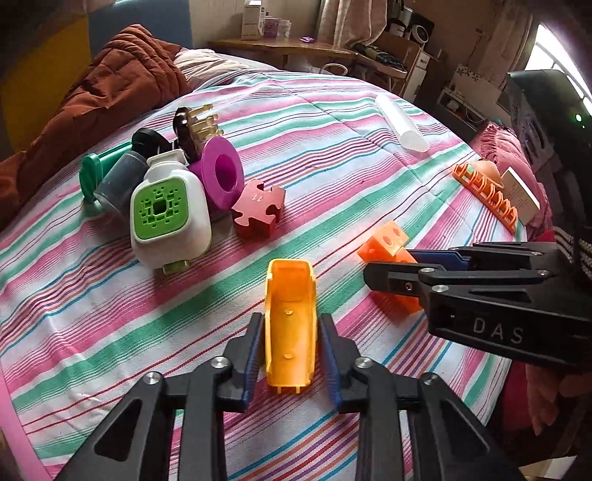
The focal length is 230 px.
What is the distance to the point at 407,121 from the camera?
26.3 cm

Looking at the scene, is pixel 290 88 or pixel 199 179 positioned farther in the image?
pixel 290 88

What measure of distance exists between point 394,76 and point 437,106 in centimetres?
89.6

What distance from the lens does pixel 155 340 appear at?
110 millimetres

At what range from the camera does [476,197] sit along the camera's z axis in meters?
0.239

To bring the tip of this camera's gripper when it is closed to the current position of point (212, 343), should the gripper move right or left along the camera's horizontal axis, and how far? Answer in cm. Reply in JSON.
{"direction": "left", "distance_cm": 4.4}

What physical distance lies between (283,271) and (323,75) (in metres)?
0.511

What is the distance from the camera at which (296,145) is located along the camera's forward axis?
0.715ft

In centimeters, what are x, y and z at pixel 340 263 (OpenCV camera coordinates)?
(3.3, 0.3, 15.2)

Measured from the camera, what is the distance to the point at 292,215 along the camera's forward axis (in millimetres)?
172

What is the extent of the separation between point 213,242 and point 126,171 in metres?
0.087

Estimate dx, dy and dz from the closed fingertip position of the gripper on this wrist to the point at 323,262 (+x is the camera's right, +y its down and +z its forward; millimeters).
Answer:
(22, -32, 20)

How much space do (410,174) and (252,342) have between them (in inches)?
9.44

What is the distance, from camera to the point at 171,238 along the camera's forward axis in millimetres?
108

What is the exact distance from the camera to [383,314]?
0.446 ft

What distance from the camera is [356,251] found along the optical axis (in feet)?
0.523

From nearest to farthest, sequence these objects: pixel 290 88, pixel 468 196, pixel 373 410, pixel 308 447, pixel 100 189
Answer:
pixel 373 410 < pixel 308 447 < pixel 100 189 < pixel 468 196 < pixel 290 88

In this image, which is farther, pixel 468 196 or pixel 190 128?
pixel 468 196

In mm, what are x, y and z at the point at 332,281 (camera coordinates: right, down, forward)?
(27, 14, 145)

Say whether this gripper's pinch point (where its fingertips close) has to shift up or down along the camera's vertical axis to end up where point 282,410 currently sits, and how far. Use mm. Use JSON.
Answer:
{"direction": "down", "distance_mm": 45}

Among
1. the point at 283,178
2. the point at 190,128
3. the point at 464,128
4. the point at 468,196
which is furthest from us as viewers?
the point at 464,128

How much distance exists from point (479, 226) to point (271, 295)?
0.847ft

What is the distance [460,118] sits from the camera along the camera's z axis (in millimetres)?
1394

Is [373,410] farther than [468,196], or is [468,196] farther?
[468,196]

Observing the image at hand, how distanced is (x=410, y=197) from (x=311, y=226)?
11.7 centimetres

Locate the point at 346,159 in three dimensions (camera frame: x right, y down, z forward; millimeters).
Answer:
(58, -104, 218)

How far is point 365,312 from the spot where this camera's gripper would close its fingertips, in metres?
0.047
